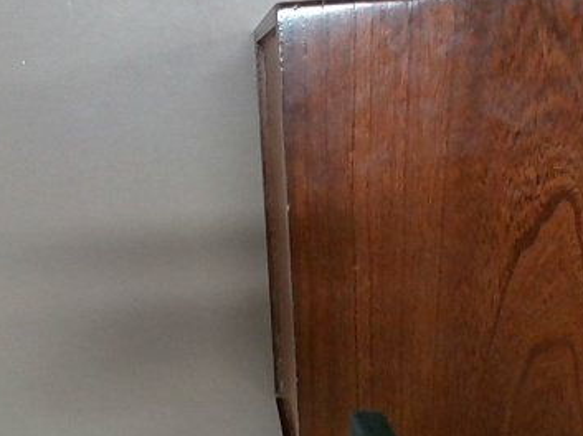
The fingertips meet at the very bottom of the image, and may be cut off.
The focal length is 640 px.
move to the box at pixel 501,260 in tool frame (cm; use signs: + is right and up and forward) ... [18, 0, 20]
